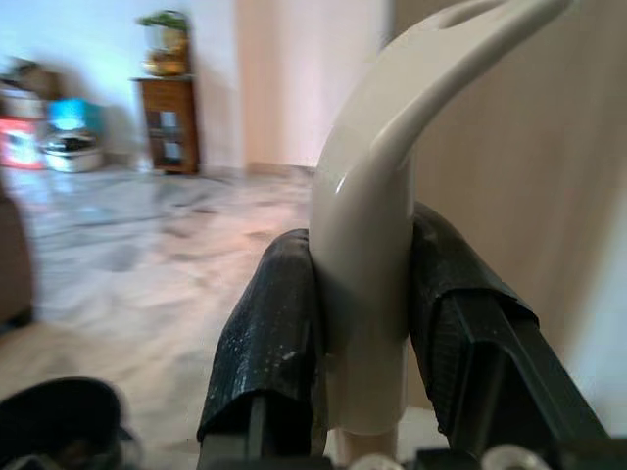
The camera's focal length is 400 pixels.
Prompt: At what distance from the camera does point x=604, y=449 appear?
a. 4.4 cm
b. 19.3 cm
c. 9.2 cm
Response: c

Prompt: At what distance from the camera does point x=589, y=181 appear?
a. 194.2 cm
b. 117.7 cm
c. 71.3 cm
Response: c

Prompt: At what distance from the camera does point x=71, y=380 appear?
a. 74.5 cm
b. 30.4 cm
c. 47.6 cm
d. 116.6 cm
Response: a

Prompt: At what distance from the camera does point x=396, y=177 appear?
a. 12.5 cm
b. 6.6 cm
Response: b

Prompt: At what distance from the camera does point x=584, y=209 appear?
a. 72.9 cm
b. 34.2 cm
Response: a

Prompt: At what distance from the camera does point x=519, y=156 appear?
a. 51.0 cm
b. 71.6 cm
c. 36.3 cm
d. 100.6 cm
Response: b

